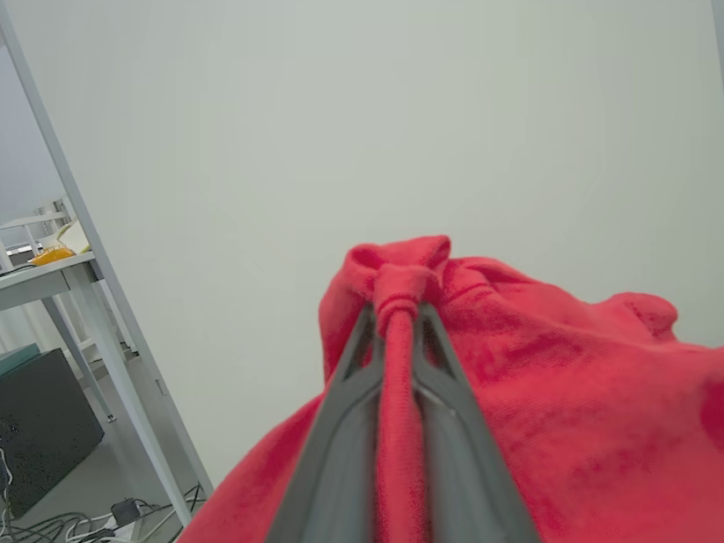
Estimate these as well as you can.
Between the spot at pixel (202, 0) and the spot at pixel (19, 334), what's closest to the camera? the spot at pixel (202, 0)
What distance is there between the spot at pixel (19, 334) and the spot at pixel (36, 45) in mm? 1992 mm
Estimate depth: the spot at pixel (36, 45). In mm, please. 671 mm
what is distance of the spot at pixel (86, 210) to the camera
In mm, please. 733 mm
What's the depth of the spot at pixel (124, 29) in this frame in mm? 636 mm
I'd like the distance from the camera to the spot at pixel (279, 390). In mm, please. 746 mm
